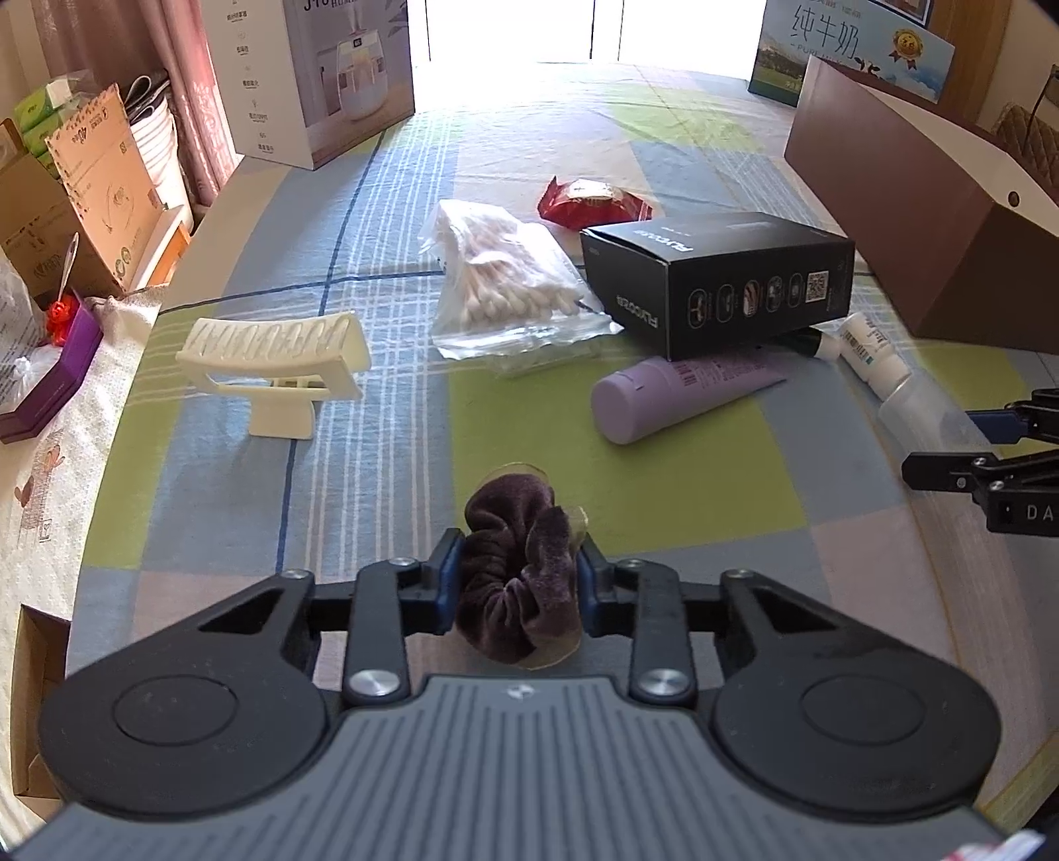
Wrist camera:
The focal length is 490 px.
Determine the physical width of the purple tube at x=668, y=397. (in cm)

The purple tube at x=668, y=397 measures 2.6 cm across.

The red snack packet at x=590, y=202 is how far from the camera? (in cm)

The red snack packet at x=590, y=202 has a depth from the camera of 27.6 cm.

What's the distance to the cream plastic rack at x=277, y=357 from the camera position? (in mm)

In this image, the depth of the cream plastic rack at x=277, y=357 is roughly 184 mm.

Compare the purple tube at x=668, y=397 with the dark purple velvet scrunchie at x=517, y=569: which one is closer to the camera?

From the camera's viewpoint, the closer of the purple tube at x=668, y=397 and the dark purple velvet scrunchie at x=517, y=569 is the dark purple velvet scrunchie.

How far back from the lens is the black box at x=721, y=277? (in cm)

Relative to the camera, the black box at x=721, y=277 sits at a depth of 19.0 cm.

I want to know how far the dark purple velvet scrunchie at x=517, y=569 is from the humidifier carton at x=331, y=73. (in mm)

The distance of the dark purple velvet scrunchie at x=517, y=569 from the humidifier carton at x=331, y=73 is about 390 mm.

